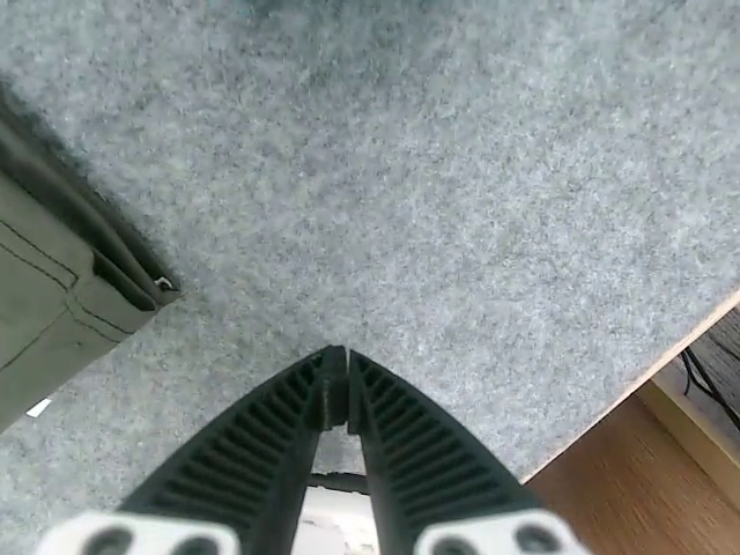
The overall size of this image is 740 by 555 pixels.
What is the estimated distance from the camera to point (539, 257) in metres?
0.199

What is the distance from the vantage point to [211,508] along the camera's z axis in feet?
0.265

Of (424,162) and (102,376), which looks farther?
(102,376)

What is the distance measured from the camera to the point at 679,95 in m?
0.181

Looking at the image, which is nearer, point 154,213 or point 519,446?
point 154,213

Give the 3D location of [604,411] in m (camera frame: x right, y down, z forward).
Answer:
(0.094, 0.056, 0.220)

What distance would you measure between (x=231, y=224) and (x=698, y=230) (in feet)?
0.574

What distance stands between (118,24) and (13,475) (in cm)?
19.7

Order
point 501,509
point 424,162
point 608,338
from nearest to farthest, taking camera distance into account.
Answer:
point 501,509
point 424,162
point 608,338

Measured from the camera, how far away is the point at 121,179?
18.9cm

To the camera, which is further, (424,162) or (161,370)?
(161,370)

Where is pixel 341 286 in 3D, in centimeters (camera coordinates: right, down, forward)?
(-1.5, 0.3, 20.2)

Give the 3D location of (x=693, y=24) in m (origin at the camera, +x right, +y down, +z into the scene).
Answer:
(0.104, -0.084, 0.173)

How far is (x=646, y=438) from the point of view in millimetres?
351

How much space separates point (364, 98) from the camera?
0.181 metres

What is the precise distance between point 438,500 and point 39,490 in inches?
9.02

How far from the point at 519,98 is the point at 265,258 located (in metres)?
0.108

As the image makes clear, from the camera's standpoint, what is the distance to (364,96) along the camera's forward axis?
0.180 m

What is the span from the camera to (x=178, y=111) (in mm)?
182

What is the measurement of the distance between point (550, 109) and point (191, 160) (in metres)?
0.128

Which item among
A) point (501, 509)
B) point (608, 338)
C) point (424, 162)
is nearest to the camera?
point (501, 509)

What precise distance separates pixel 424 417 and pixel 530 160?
117 millimetres

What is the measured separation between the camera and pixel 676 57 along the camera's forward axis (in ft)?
0.580
